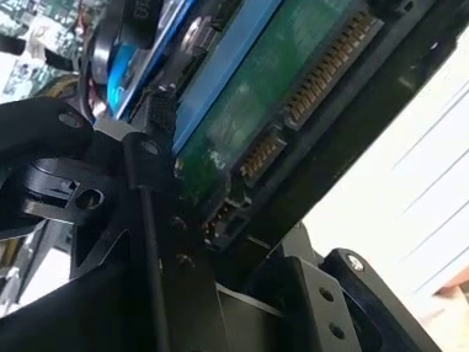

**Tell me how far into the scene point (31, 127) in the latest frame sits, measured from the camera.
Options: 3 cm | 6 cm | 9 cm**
9 cm

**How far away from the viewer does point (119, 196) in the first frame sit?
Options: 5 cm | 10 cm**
10 cm

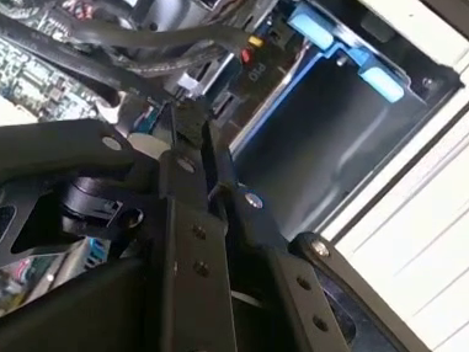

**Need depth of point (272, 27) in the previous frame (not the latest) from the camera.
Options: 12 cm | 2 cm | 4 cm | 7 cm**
12 cm

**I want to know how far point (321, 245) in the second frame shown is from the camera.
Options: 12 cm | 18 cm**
12 cm

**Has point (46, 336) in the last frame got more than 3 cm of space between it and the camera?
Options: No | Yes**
Yes

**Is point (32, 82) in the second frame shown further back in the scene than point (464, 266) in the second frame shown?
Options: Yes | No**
No

